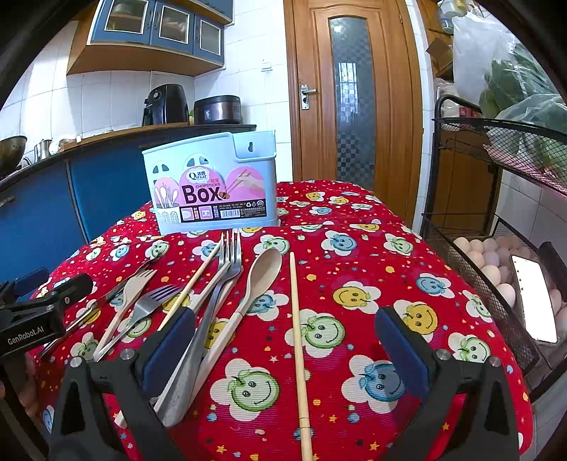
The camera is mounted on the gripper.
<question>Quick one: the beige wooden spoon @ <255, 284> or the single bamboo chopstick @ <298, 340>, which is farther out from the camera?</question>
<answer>the beige wooden spoon</answer>
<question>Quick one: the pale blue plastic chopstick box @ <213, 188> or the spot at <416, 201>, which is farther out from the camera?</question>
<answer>the spot at <416, 201></answer>
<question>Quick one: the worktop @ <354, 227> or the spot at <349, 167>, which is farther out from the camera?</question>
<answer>the spot at <349, 167></answer>
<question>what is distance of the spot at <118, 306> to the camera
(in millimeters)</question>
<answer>roughly 160 millimeters</answer>
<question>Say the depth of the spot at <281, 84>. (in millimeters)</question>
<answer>roughly 1156 millimeters</answer>
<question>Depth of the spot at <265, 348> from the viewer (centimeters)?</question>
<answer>roughly 12.7 centimeters</answer>
